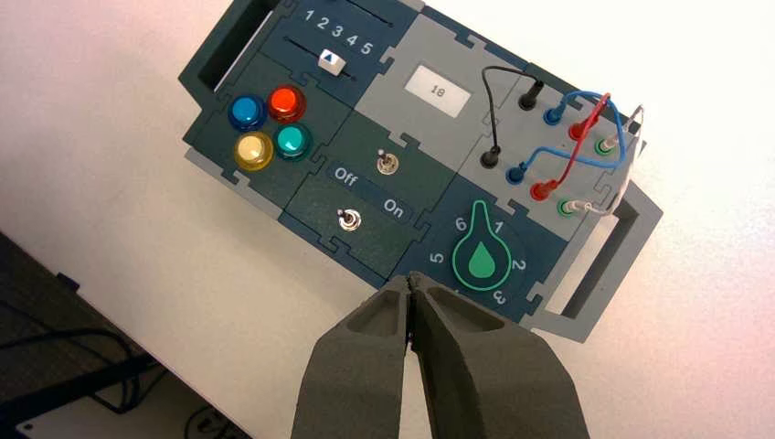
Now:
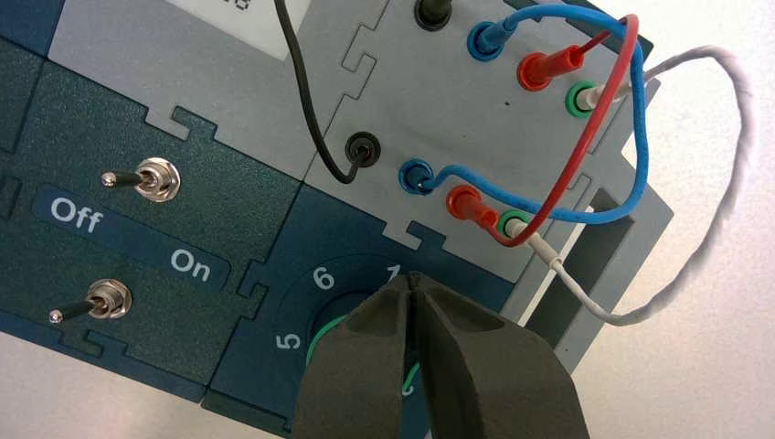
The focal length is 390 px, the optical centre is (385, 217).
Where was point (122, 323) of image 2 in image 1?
[351, 234]
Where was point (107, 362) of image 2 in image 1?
[337, 257]
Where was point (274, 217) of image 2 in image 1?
[440, 188]
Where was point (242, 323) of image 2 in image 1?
[413, 243]
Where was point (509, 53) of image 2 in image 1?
[563, 122]
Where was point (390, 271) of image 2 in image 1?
[497, 225]
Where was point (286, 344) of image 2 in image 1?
[435, 259]
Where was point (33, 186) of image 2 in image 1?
[331, 161]
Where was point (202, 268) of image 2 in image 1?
[399, 210]
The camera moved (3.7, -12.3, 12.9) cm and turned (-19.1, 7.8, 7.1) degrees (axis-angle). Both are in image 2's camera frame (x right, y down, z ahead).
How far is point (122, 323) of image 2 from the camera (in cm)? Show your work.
Same point in image 1: (351, 234)
Lens distortion: small
With the camera's turn undone = (351, 234) rotated by (19.1, -7.8, -7.1) degrees = (288, 108)
Disparity in y = 108 - 323 = -215 px
Pixels from centre = 108 - 217 = -109 px
Depth = (focal length × move down - pixels from centre × move ahead) / disparity = (390 × (-12.3) - (-109) × 12.9) / (-215) = (-4797 - (-1406.1)) / (-215) = -3390.9 / (-215) = 15.8 cm
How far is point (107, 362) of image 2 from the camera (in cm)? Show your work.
Same point in image 1: (337, 257)
Lens distortion: small
With the camera's turn undone = (337, 257) rotated by (19.1, -7.8, -7.1) degrees = (277, 134)
Disparity in y = 134 - 362 = -228 px
Pixels from centre = 134 - 217 = -83 px
Depth = (focal length × move down - pixels from centre × move ahead) / disparity = (390 × (-12.3) - (-83) × 12.9) / (-228) = (-4797 - (-1070.7)) / (-228) = -3726.3 / (-228) = 16.3 cm
